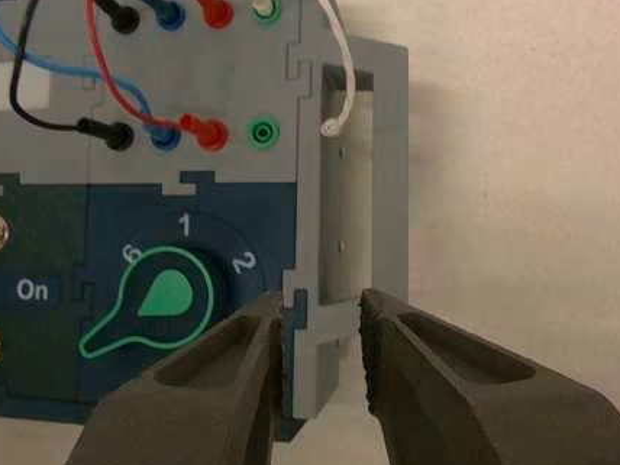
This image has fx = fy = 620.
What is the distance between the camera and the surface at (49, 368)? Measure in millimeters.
280 mm
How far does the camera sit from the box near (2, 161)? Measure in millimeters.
291 mm
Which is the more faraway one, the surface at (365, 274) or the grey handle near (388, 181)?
the surface at (365, 274)
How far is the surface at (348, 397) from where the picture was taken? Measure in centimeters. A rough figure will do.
34 cm
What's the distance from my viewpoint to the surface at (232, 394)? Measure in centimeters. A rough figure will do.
9 cm
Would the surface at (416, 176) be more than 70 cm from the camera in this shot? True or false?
false
